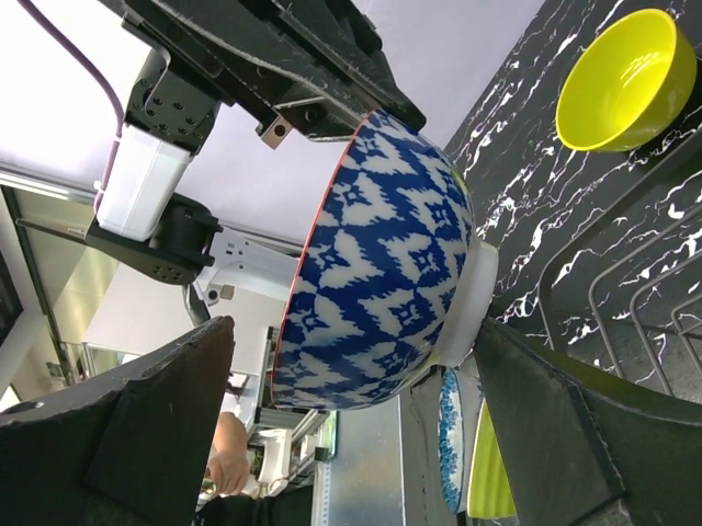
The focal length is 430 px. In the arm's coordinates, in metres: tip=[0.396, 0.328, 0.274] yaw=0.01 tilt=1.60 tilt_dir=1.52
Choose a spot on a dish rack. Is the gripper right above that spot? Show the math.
Dish rack: pixel (686, 331)
Going straight down, the gripper lands: right of the image
Offset right in the image ≈ -0.009 m
Offset up in the image ≈ 0.070 m
Image right, in the arm's axes = (cos(yaw), sin(yaw)) = (cos(0.01), sin(0.01)) = (1.000, 0.010)
Image up, in the arm's axes = (-sin(yaw), cos(yaw)) = (-0.010, 1.000)
Move = offset right · image right + offset up · image up = -0.009 · (1.000, 0.010) + 0.070 · (-0.010, 1.000) = (-0.010, 0.070) m
Goal = tip + move = (0.396, 0.328) + (-0.010, 0.070) = (0.386, 0.398) m
Length of the move = √((-0.010)² + 0.070²) = 0.071 m
Lined up (within 0.02 m)? 0.071 ≥ 0.02, so no
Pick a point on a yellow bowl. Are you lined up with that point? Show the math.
Yellow bowl: pixel (627, 88)
Going straight down, the gripper lands: right of the image
Offset right in the image ≈ 0.061 m (as if seen from straight overhead; perspective puts the point's pixel left of the landing spot)
Offset up in the image ≈ 0.290 m
Image right, in the arm's axes = (cos(yaw), sin(yaw)) = (cos(0.01), sin(0.01)) = (1.000, 0.010)
Image up, in the arm's axes = (-sin(yaw), cos(yaw)) = (-0.010, 1.000)
Move = offset right · image right + offset up · image up = 0.061 · (1.000, 0.010) + 0.290 · (-0.010, 1.000) = (0.058, 0.291) m
Goal = tip + move = (0.396, 0.328) + (0.058, 0.291) = (0.454, 0.619) m
Length of the move = √(0.058² + 0.291²) = 0.297 m
Lined up (within 0.02 m)? 0.297 ≥ 0.02, so no
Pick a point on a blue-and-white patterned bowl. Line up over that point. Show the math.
Blue-and-white patterned bowl: pixel (386, 249)
Going straight down, the gripper lands: right of the image
Offset right in the image ≈ 0.042 m (as if seen from straight overhead; perspective puts the point's pixel left of the landing spot)
Offset up in the image ≈ -0.006 m
Image right, in the arm's axes = (cos(yaw), sin(yaw)) = (cos(0.01), sin(0.01)) = (1.000, 0.010)
Image up, in the arm's axes = (-sin(yaw), cos(yaw)) = (-0.010, 1.000)
Move = offset right · image right + offset up · image up = 0.042 · (1.000, 0.010) + (-0.006) · (-0.010, 1.000) = (0.042, -0.006) m
Goal = tip + move = (0.396, 0.328) + (0.042, -0.006) = (0.438, 0.322) m
Length of the move = √(0.042² + (-0.006)²) = 0.042 m
Lined up before moving (within 0.02 m)? 0.042 ≥ 0.02, so no
